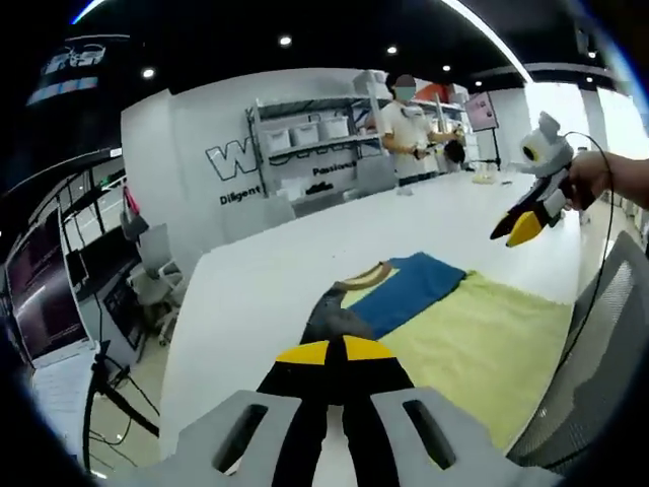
**Question:** More than 4 cm between the camera and pixel column 316, row 362? Write 1 for yes and 0 for no.
**Answer:** 1

**Question:** More than 50 cm between the camera and pixel column 170, row 371? Write 1 for yes and 0 for no.
**Answer:** 0

**Question:** More than 200 cm between the camera and pixel column 337, row 70? Write 1 for yes and 0 for no.
**Answer:** 1

**Question:** More than 47 cm between the camera and pixel column 483, row 292? Write 1 for yes and 0 for no.
**Answer:** 0

**Question:** More than 92 cm between the camera and pixel column 375, row 266? Write 1 for yes and 0 for no.
**Answer:** 0

**Question:** More than 120 cm between the camera and pixel column 483, row 211? Write 1 for yes and 0 for no.
**Answer:** 0

**Question:** Say the depth of pixel column 342, row 198. Answer in cm. Just the number.
**Answer:** 241.0

**Question:** How far apart are pixel column 483, row 292 and pixel column 375, row 266 in real space, point to point? Answer in cm. Just the number.
**Answer:** 25.6

